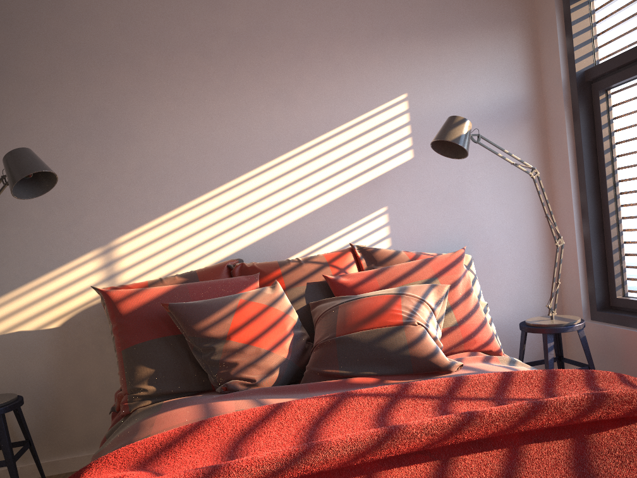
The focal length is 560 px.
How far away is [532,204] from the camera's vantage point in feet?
11.4

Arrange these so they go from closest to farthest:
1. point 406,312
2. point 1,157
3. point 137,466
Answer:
1. point 137,466
2. point 406,312
3. point 1,157

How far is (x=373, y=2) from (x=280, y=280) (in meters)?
1.72

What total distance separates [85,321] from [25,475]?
0.86 meters

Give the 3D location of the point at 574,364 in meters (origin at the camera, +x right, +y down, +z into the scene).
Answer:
(1.42, 0.70, 3.08)

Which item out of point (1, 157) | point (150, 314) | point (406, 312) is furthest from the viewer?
point (1, 157)

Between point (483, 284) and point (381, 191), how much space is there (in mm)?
849

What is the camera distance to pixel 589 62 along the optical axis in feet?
10.7

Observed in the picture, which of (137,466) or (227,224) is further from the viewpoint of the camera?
(227,224)

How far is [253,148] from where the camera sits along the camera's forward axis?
3.16 meters

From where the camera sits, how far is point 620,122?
3115mm

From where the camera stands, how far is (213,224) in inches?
122

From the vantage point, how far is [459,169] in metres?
3.38

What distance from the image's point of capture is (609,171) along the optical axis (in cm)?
320

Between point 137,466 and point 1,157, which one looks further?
point 1,157

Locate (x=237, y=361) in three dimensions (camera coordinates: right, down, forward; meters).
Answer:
(-0.32, 0.49, 2.21)

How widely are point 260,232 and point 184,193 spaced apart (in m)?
0.46

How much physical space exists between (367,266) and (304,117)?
928 millimetres

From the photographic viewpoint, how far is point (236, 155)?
10.3 feet

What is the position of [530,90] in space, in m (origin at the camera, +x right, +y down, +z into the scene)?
(1.30, -0.90, 3.47)

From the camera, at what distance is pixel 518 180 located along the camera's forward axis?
3450 mm

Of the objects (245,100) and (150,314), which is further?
(245,100)

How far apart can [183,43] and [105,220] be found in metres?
1.05
